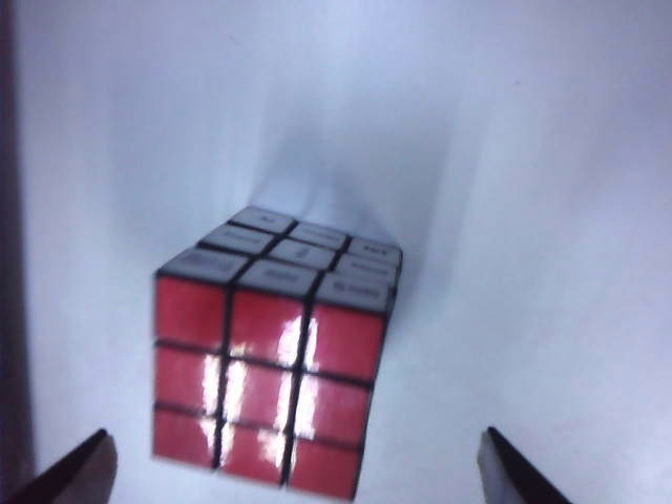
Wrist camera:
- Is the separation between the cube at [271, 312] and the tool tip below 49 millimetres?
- Yep
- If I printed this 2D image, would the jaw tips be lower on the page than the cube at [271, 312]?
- Yep
